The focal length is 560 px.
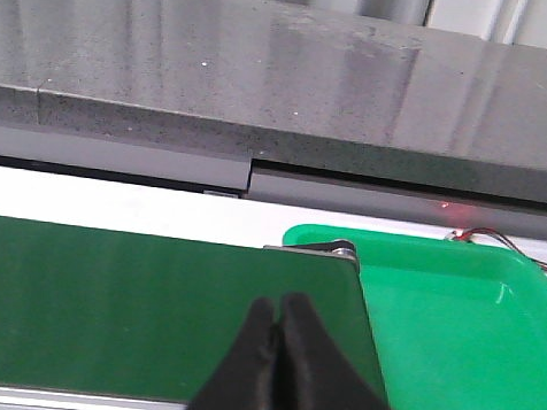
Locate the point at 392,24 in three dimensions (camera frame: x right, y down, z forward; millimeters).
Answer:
(235, -357, 1111)

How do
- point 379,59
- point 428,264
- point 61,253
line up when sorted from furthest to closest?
point 379,59 → point 428,264 → point 61,253

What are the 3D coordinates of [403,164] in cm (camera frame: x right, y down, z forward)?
(14.1, -4.4, 61.0)

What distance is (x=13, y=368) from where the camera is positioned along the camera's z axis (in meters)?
0.315

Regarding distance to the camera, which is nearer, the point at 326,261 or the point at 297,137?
the point at 326,261

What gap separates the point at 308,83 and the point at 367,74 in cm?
12.3

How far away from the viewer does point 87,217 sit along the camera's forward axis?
1.821ft

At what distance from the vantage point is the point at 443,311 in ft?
1.740

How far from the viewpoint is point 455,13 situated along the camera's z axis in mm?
1135

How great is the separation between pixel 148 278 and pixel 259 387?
1.067 ft

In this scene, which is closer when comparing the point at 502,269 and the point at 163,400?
the point at 163,400

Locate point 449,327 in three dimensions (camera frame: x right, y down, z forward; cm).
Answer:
(15.7, 11.0, 51.1)

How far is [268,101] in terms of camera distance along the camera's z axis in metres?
0.642

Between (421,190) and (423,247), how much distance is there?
10.5 centimetres

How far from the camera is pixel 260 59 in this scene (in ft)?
2.533

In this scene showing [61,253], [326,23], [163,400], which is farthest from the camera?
[326,23]

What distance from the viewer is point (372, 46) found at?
941 mm

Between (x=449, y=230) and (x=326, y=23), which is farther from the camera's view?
(x=326, y=23)

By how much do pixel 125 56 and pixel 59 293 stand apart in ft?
1.292

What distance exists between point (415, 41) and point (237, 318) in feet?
2.601

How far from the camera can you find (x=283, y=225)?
0.605 meters

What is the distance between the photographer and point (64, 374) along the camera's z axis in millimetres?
317

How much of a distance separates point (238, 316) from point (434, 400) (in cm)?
17.3
